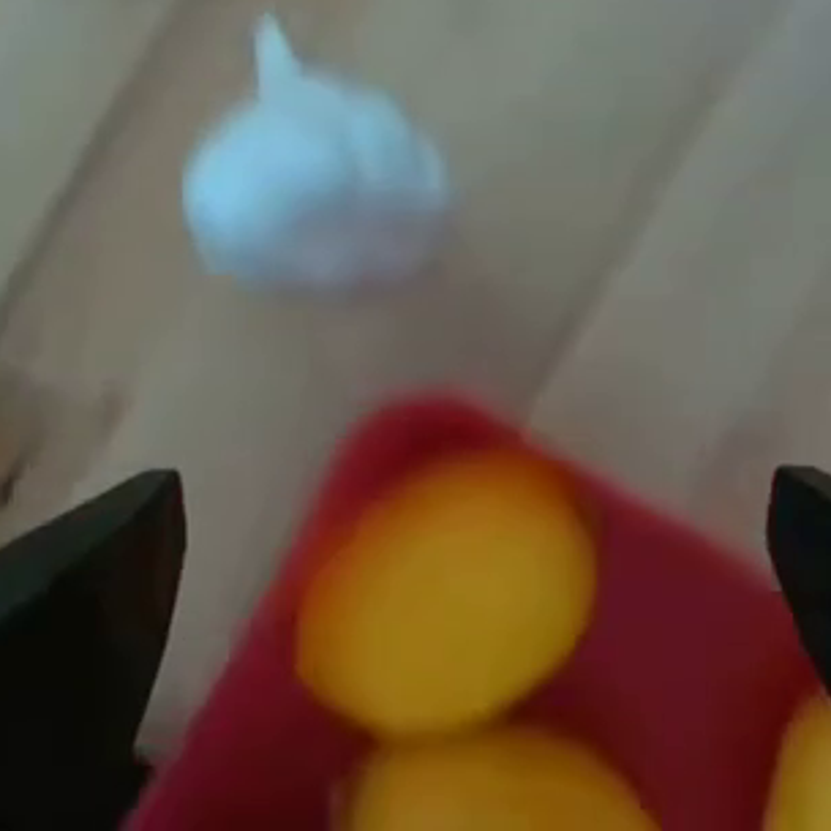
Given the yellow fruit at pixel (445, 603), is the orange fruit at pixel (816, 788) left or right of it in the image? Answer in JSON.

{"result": "right"}

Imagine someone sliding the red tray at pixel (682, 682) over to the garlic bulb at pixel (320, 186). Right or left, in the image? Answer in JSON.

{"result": "left"}

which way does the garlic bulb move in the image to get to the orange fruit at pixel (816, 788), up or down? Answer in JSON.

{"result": "down"}

